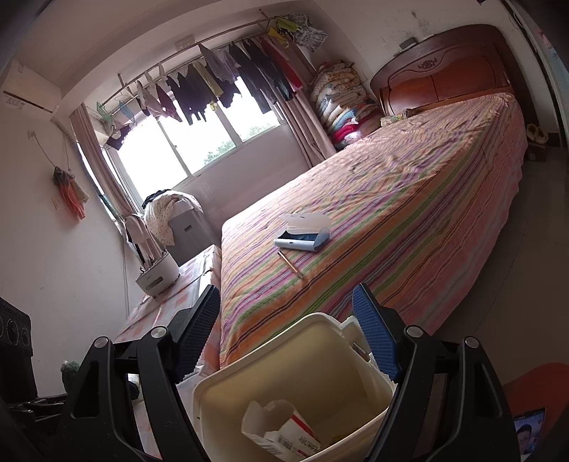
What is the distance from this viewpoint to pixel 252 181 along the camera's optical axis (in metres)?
2.77

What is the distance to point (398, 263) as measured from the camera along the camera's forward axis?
369mm

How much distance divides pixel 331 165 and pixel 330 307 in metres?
1.09

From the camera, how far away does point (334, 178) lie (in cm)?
87.7

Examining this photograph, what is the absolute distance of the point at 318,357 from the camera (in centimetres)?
24.9

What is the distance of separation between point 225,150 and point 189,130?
0.59 metres

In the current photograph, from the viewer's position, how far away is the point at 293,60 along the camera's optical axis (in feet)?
8.04

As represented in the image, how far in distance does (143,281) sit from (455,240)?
1119mm

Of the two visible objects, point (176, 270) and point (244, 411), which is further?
point (176, 270)

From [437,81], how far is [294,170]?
2.12 metres

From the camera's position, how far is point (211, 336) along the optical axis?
37.9 cm

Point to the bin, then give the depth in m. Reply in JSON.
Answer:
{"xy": [213, 387], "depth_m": 0.228}

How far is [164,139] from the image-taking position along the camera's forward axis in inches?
92.99

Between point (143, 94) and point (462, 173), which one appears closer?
point (462, 173)

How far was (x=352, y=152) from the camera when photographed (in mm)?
1350

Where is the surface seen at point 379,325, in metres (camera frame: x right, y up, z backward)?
(0.039, -0.038, -0.078)

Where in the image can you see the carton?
(280,431)

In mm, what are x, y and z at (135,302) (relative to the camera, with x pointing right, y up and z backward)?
(-1017, -473, -1177)

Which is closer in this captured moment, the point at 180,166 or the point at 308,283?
the point at 308,283
